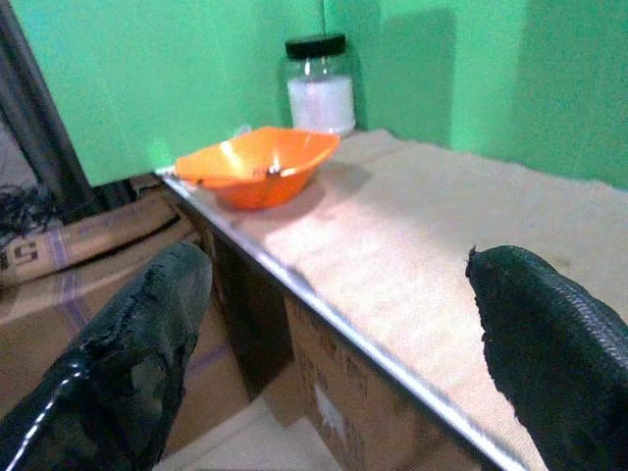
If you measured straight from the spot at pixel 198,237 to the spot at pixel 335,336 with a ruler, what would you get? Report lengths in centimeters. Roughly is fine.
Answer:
approximately 50 cm
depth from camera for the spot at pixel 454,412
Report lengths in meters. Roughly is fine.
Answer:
approximately 0.22 m
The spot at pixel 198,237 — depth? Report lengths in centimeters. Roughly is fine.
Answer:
approximately 73 cm
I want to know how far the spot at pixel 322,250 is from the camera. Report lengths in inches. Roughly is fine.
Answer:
approximately 15 in
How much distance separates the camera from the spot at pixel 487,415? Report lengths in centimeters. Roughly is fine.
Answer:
approximately 21 cm
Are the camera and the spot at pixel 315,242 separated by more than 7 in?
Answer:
yes
